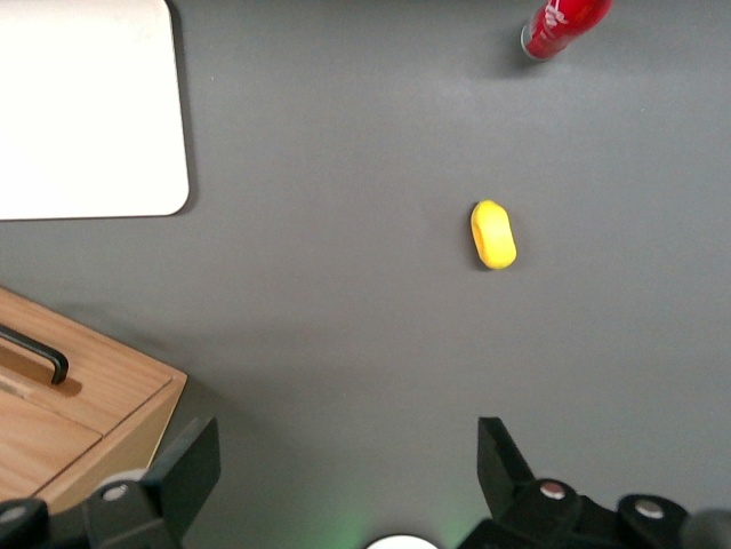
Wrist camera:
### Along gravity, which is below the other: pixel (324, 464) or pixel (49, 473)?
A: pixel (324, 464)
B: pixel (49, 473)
A

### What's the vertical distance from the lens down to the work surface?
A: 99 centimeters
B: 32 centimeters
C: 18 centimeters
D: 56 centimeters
D

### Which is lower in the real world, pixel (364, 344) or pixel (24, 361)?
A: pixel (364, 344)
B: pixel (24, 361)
A

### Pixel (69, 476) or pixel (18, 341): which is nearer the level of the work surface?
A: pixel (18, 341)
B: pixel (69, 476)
A

